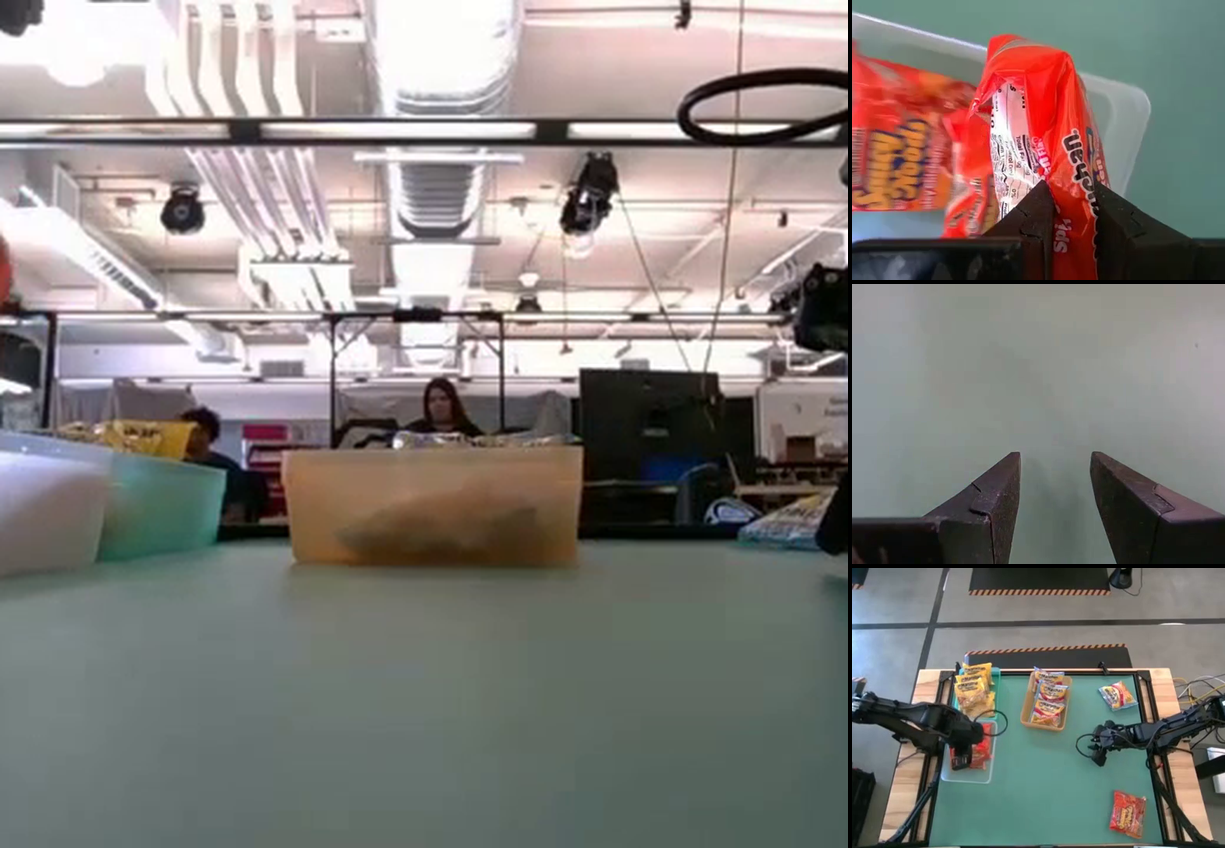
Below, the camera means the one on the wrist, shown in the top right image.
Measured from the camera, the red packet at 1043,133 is 0.089 metres away.
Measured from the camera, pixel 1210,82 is 0.283 metres away.
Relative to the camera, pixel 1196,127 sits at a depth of 0.293 metres.
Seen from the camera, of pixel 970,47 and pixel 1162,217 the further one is pixel 1162,217.
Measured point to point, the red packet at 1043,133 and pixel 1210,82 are 0.284 metres apart.
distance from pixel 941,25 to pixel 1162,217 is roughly 0.330 metres
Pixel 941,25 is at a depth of 0.244 metres.
